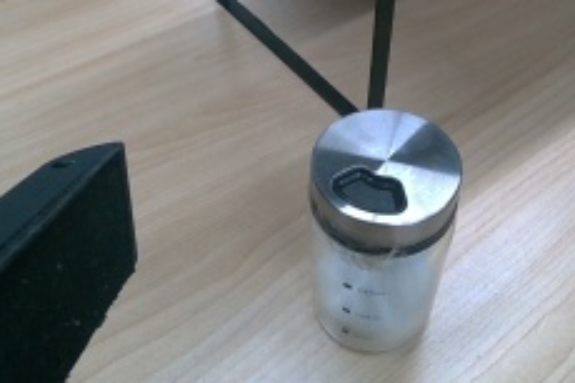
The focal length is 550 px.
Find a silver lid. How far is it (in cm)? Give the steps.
Position in the image: (386, 158)
Edges: (311, 181), (458, 181)
Apparent size = 458 − 311 = 147 px
True size ≈ 6.9 cm
Depth = focal length × true size / apparent size = 550 × 6.9 / 147 = 25.8 cm
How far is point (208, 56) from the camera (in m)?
0.52
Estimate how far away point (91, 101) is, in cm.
47.1
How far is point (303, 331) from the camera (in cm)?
33.2
